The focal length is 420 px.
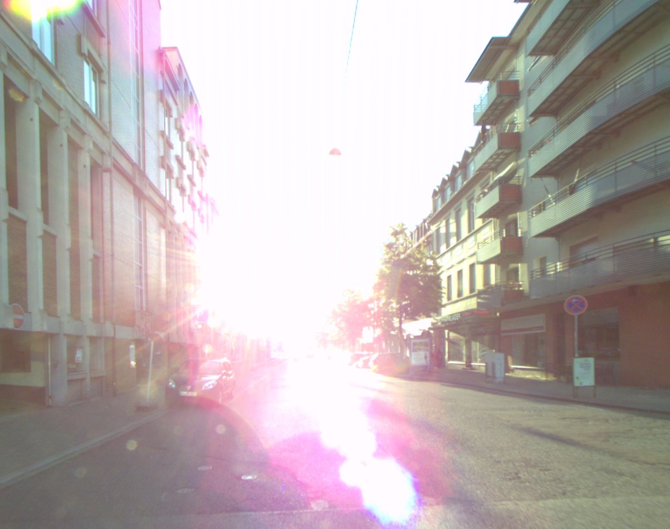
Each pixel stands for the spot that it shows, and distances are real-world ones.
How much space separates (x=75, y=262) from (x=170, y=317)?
8186mm

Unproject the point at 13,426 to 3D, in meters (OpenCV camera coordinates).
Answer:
(-7.37, 3.61, 8.54)

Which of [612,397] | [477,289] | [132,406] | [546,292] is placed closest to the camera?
[132,406]

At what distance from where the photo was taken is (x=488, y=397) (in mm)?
15105

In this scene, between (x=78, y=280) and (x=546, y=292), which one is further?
(x=546, y=292)

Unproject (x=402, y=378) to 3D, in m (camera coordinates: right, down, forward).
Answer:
(4.17, 7.23, 26.32)

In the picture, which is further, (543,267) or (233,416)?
(543,267)

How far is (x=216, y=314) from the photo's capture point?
32.7m

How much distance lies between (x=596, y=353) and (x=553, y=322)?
3491 mm

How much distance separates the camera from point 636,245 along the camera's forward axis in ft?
54.2

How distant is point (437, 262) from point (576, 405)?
19469 mm

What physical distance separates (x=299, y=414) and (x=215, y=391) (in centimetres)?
296

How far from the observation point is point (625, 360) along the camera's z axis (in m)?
16.6

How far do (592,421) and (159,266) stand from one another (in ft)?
59.0

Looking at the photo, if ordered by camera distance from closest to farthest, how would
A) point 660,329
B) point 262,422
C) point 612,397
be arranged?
point 262,422 → point 612,397 → point 660,329

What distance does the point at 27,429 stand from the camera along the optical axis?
8.27m

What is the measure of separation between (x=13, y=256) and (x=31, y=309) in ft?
4.29

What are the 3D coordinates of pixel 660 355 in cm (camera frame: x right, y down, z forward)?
(1108, 324, 1518)

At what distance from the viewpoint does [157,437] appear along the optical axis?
805cm

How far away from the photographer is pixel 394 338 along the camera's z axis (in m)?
55.4

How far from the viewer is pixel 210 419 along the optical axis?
34.2ft

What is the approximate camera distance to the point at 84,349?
12191 mm

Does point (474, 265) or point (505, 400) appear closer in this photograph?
point (505, 400)
